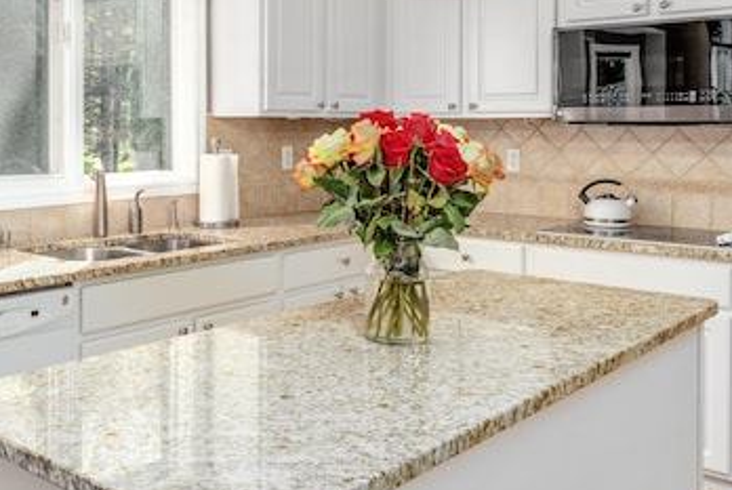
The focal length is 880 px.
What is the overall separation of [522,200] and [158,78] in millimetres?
1905

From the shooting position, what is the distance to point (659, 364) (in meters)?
2.05

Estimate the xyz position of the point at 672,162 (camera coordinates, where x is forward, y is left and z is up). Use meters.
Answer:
(4.01, -1.33, 0.37)

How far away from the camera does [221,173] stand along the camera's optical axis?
149 inches

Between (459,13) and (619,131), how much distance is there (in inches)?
36.1

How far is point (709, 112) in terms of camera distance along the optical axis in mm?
3483

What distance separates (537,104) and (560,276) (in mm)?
813

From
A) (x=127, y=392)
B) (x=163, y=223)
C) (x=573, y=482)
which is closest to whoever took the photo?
(x=127, y=392)

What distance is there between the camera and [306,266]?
12.0 ft

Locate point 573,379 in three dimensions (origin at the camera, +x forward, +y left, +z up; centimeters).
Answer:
(156, -35, -22)

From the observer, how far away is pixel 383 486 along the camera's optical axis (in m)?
1.12

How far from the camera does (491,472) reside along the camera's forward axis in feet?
4.79

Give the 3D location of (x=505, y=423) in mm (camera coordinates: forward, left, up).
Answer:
(1374, -205, -264)

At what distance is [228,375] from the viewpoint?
1519 millimetres

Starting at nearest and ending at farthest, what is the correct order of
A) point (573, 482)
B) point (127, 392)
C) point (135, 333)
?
point (127, 392) < point (573, 482) < point (135, 333)

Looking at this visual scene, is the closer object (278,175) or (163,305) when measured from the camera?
(163,305)

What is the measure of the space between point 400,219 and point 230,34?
2.46 metres

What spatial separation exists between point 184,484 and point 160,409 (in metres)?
0.29

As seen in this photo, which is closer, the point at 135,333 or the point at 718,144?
the point at 135,333

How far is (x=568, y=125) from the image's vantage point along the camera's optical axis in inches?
169

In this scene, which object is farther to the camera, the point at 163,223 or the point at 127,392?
the point at 163,223

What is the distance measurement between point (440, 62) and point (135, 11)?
1.49 meters

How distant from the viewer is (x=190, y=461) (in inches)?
44.5
